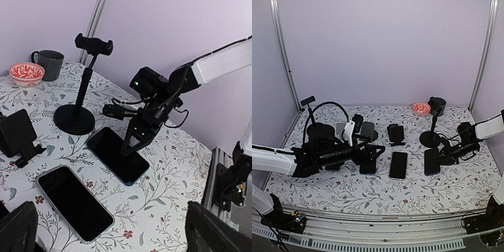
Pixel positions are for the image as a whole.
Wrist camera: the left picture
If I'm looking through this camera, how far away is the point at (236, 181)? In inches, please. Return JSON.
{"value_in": 17.0}
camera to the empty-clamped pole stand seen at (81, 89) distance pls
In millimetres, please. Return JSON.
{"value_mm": 406}
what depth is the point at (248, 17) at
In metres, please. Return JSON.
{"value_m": 0.446}
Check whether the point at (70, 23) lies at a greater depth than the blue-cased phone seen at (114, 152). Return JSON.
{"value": true}
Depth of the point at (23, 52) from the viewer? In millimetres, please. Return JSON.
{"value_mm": 522}
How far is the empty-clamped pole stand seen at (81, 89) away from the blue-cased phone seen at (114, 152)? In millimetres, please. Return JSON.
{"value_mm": 169}
